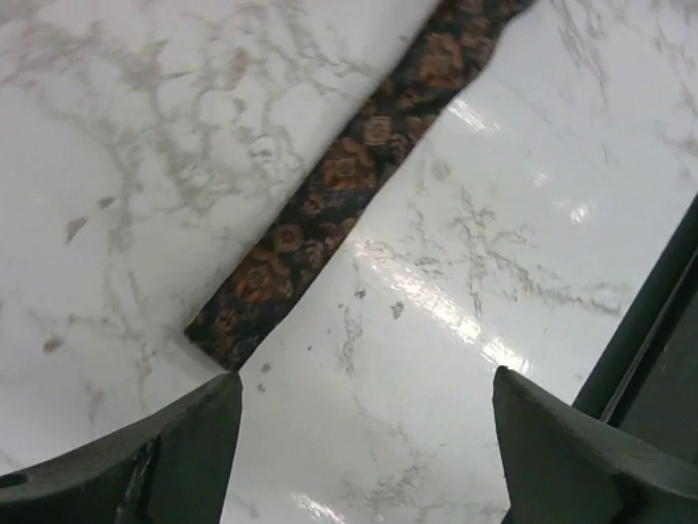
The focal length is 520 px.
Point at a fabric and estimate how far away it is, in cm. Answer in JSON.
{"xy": [452, 46], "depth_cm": 31.5}
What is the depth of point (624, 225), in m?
0.368
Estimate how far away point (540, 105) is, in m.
0.351
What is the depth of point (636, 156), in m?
0.372
